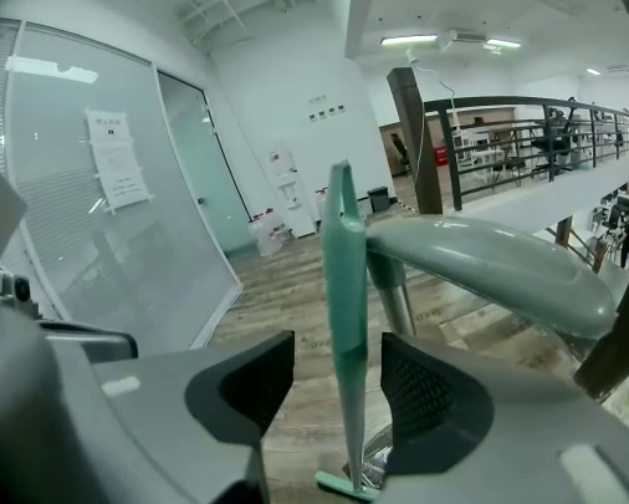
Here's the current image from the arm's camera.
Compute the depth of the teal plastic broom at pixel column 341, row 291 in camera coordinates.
Approximately 3.7 in
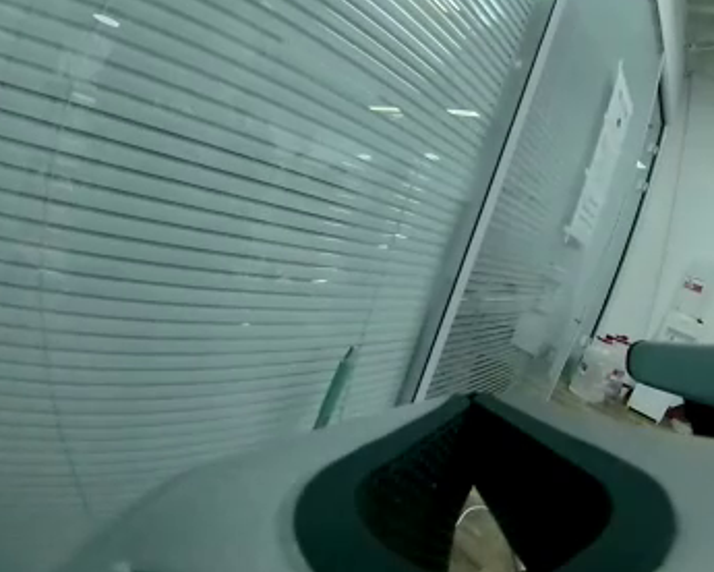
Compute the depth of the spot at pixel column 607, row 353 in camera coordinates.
Approximately 70.4 in
